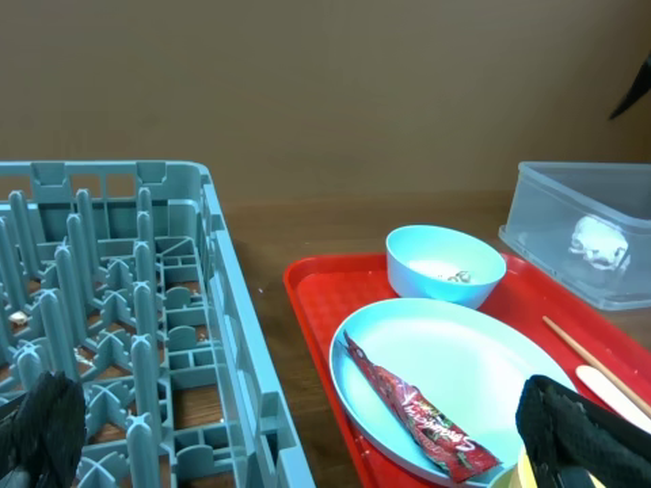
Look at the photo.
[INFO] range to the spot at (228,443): 26.8 cm.
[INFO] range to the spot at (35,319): 32.6 cm.
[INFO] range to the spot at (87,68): 49.1 cm.
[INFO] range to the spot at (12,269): 33.7 cm.
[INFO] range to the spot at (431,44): 62.6 cm.
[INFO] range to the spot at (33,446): 7.6 cm.
